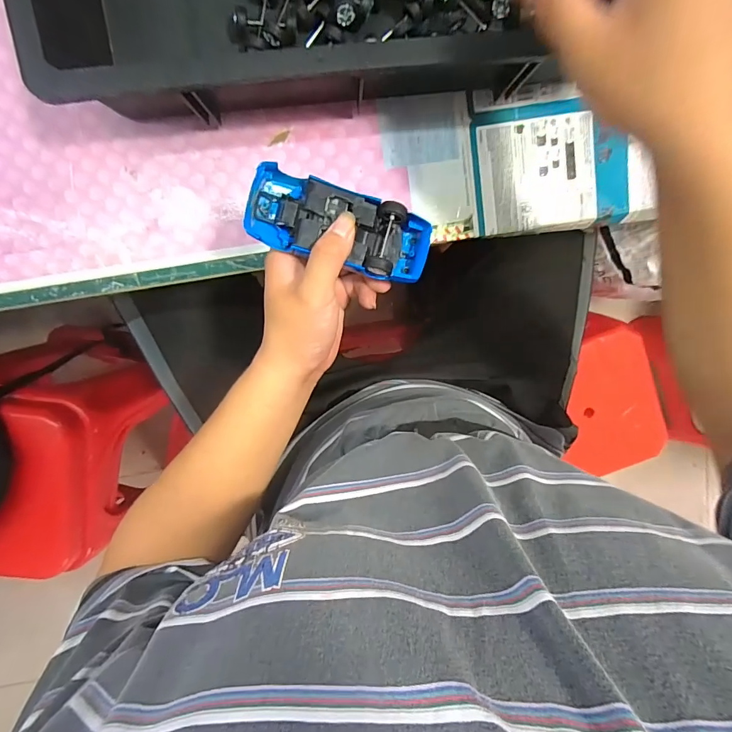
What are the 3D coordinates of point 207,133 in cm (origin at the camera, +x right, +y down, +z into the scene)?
(-14.4, -21.1, 36.6)

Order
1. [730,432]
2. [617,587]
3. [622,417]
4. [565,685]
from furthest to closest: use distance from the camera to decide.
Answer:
1. [622,417]
2. [730,432]
3. [617,587]
4. [565,685]

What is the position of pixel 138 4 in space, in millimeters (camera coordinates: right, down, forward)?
(-195, -309, 345)

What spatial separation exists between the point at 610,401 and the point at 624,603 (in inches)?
26.63

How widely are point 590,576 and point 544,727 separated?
72 millimetres

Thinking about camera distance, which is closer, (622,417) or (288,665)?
(288,665)

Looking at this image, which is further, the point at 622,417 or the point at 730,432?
the point at 622,417

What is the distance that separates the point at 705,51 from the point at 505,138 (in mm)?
208

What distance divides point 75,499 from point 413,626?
0.676 metres

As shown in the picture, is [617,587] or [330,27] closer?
[617,587]

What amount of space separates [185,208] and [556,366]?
0.451 metres

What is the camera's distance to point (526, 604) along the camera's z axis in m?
0.192

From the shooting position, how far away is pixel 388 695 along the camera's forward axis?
0.168m

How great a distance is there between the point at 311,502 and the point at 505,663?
167mm

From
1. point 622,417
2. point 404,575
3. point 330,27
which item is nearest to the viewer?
point 404,575

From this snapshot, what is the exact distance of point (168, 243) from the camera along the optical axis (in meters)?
0.378

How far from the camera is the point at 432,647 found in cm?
17.7

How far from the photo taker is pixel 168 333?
0.475 meters

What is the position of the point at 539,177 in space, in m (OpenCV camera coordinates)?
(0.166, -0.181, 0.386)

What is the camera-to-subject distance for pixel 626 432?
0.766 metres

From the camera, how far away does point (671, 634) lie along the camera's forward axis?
16.9cm

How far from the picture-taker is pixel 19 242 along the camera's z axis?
1.218ft

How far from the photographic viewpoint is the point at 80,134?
14.18 inches
